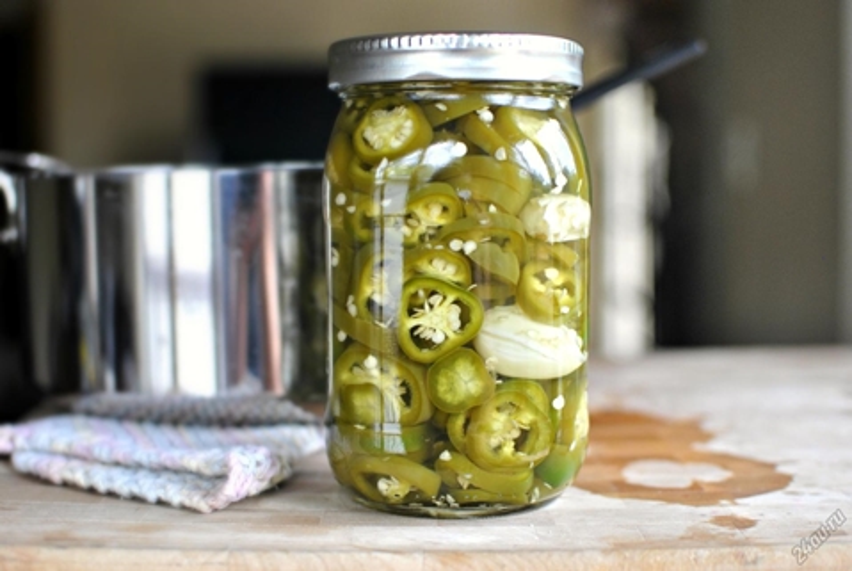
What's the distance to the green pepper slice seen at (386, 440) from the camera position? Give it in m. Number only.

0.563

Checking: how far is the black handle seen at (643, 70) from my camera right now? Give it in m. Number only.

0.691

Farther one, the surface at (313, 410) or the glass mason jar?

surface at (313, 410)

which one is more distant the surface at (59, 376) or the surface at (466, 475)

surface at (59, 376)

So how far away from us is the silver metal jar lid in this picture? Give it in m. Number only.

0.547

